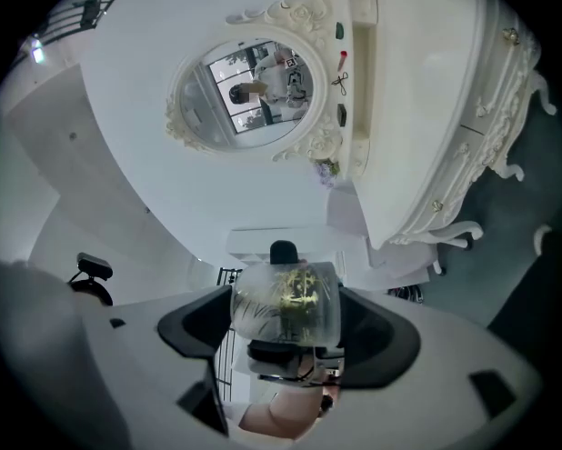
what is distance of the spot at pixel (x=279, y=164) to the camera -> 0.692 m.
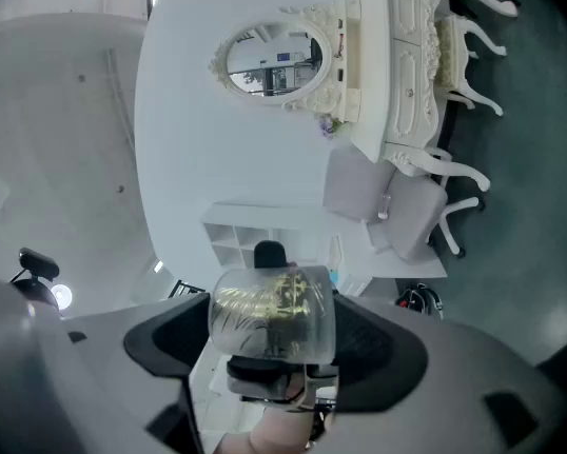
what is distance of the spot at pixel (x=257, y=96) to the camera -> 0.758 m.
